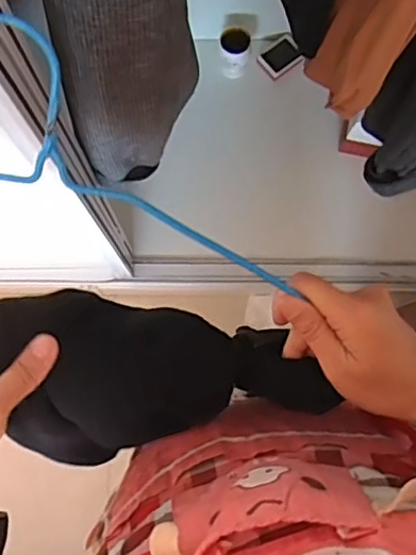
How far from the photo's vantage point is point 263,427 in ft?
1.572

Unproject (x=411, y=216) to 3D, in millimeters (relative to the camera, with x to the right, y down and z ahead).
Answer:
(484, -146, 1450)

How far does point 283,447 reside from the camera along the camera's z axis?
0.446m

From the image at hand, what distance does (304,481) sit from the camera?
0.358 m

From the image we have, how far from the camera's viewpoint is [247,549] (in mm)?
326

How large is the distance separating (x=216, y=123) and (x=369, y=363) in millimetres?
1185

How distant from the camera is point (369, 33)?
25.65 inches

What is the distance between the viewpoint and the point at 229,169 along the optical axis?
153.0 centimetres

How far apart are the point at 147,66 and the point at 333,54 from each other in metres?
0.298

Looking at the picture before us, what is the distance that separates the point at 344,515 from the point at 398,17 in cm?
49.6

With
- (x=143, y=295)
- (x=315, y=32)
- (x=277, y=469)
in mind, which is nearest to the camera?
(x=277, y=469)

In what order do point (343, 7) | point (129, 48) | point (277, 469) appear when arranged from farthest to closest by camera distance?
point (343, 7) → point (129, 48) → point (277, 469)

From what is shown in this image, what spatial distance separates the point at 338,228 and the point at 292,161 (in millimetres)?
201

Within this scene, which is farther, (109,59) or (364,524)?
(109,59)

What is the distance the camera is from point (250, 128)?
146.6cm

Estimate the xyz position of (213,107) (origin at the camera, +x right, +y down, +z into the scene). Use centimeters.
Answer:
(1.3, -41.3, 145.9)

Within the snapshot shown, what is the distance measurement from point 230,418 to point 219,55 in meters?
1.089

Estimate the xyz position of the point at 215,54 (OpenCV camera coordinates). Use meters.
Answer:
(0.017, -0.516, 1.385)

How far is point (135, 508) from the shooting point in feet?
1.456

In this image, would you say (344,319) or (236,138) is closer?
(344,319)

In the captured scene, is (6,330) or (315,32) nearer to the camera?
(6,330)

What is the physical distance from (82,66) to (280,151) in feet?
3.102

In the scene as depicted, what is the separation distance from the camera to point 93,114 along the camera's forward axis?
25.88 inches
